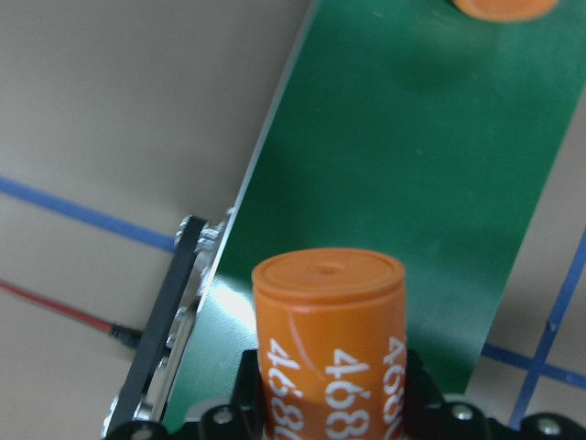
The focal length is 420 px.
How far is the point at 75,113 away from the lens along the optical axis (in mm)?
276

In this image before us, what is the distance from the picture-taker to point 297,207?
21.7 cm

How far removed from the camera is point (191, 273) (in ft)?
0.796

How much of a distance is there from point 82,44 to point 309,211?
0.189 meters

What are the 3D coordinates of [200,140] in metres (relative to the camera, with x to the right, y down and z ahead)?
(-0.063, -0.054, 0.282)

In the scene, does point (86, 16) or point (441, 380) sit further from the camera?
point (86, 16)

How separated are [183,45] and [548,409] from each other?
1.193 ft

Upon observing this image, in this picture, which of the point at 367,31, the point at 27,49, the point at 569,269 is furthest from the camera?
the point at 569,269

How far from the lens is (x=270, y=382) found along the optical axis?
0.133 m

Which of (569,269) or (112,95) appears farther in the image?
(569,269)

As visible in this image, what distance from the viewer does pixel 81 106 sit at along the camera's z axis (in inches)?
10.85

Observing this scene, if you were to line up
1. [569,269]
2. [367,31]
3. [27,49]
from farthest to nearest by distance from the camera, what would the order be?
[569,269] → [27,49] → [367,31]

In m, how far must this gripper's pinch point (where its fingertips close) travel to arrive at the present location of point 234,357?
0.076

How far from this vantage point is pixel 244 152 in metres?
0.284

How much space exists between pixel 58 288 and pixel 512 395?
327 mm

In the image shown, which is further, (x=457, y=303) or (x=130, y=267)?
(x=130, y=267)

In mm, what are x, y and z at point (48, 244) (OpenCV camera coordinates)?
(-163, 15, 280)

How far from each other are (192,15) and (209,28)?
14mm

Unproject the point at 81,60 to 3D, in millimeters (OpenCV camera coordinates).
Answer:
(-139, -104, 274)

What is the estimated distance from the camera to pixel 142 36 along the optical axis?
0.904 feet

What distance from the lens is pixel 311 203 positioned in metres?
0.218

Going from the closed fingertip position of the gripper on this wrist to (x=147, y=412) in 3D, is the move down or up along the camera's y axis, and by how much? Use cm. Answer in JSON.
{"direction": "down", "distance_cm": 4.4}

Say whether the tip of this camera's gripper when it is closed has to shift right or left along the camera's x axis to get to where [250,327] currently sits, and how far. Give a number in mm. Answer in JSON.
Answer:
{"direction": "left", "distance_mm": 36}

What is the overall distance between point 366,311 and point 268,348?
0.110 feet

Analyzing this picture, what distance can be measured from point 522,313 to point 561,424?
0.228 meters

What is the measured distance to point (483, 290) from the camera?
223mm

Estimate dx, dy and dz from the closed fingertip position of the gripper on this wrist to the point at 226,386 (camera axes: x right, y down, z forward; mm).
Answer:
(-48, 28, 61)
